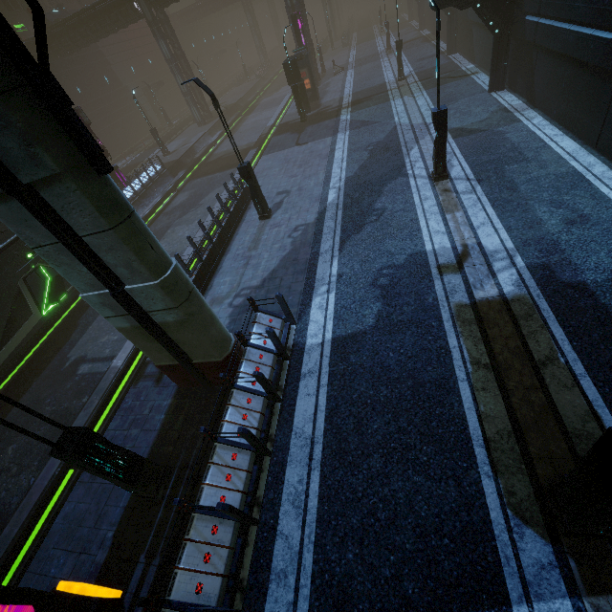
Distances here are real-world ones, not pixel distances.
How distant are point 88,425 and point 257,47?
235ft

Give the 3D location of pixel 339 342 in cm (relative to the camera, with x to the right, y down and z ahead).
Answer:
(89, 96, 798)

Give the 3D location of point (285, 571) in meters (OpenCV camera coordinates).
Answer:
(-0.34, 4.38, 5.05)

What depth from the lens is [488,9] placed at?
47.6 ft

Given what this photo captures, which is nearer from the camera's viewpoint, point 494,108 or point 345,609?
point 345,609

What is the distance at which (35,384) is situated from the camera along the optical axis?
12492mm

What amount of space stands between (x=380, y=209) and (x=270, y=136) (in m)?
20.4

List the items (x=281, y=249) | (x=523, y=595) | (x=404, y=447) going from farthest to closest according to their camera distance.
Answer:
(x=281, y=249) > (x=404, y=447) > (x=523, y=595)

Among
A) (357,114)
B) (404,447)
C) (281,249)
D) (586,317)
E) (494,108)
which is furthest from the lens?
(357,114)

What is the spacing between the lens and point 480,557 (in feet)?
14.7

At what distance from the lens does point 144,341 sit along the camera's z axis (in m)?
6.98

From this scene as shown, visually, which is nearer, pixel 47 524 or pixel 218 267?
pixel 47 524

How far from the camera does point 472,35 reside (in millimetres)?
21125

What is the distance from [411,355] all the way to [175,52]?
42551mm

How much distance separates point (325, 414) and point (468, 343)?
3.57m

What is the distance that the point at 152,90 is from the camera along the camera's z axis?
44.9 meters

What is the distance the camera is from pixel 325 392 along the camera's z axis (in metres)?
7.11

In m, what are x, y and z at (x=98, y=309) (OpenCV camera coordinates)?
(-4.25, 0.07, 6.29)

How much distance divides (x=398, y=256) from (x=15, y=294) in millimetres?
15137

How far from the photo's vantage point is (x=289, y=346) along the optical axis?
8.36 metres

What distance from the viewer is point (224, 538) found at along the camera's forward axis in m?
5.29

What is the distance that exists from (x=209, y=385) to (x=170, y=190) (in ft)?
69.9
